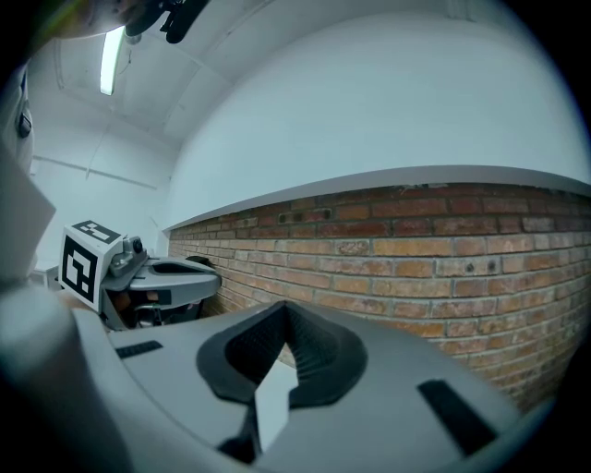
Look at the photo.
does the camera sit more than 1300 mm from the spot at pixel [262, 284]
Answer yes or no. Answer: no
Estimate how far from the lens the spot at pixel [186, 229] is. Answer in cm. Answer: 122.9
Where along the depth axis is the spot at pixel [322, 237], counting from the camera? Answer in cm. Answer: 46.2
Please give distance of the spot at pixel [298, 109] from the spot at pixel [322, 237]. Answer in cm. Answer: 47.6
